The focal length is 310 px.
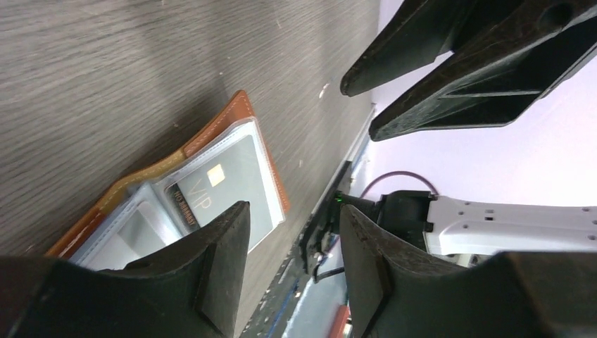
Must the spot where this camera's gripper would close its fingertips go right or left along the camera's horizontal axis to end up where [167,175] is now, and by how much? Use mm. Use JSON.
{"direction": "left", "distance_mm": 56}

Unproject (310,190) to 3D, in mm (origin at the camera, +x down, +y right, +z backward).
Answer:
(24, 16, -380)

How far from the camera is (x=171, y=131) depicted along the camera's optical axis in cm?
15.1

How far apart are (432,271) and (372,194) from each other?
2.494ft

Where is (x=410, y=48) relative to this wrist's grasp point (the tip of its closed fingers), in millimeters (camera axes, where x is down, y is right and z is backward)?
(-81, 61, -7)

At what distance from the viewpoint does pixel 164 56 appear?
0.453 feet

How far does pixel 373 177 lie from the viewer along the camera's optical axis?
2.572 ft

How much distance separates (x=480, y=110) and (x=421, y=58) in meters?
0.04

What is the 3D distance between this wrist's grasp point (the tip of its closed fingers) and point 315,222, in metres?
0.26

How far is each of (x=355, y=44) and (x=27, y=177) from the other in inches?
16.28

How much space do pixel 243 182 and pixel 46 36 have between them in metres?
0.10

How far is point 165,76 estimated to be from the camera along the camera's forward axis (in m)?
0.14

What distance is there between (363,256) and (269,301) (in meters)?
0.27

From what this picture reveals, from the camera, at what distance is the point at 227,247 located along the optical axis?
0.10 m

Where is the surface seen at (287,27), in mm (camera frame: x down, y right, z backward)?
(-113, -8, -239)

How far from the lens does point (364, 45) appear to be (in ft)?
1.56

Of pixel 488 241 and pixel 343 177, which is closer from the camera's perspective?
pixel 488 241

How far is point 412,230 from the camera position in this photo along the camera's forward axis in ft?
1.25

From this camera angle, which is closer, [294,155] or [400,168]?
[294,155]

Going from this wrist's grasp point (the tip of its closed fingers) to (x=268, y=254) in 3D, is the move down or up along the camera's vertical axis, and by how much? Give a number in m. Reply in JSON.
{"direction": "down", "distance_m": 0.064}

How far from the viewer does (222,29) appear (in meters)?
0.17

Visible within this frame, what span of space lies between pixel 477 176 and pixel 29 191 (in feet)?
2.44

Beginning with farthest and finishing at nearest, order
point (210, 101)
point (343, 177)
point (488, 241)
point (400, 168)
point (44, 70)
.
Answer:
point (400, 168) > point (343, 177) > point (488, 241) > point (210, 101) > point (44, 70)

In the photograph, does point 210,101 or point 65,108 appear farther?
point 210,101

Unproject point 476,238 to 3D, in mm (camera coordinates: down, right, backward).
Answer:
(78, 206, -348)

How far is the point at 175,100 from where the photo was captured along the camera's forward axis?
0.15m

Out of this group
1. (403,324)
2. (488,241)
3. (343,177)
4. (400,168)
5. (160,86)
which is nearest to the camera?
(403,324)
